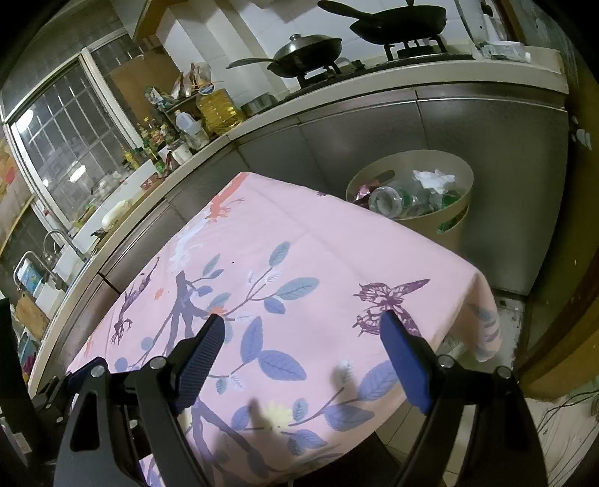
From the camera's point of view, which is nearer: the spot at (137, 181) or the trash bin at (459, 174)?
trash bin at (459, 174)

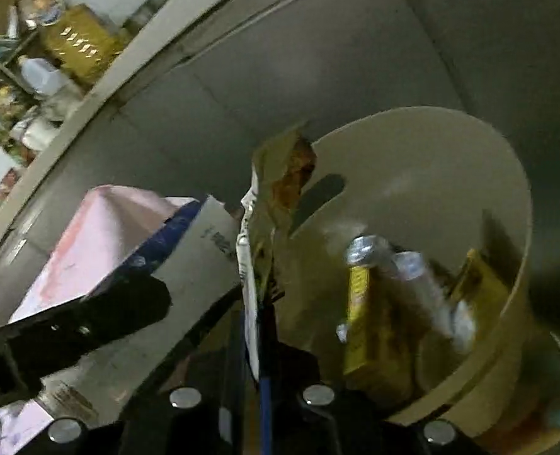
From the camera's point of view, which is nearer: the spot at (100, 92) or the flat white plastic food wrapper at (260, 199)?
flat white plastic food wrapper at (260, 199)

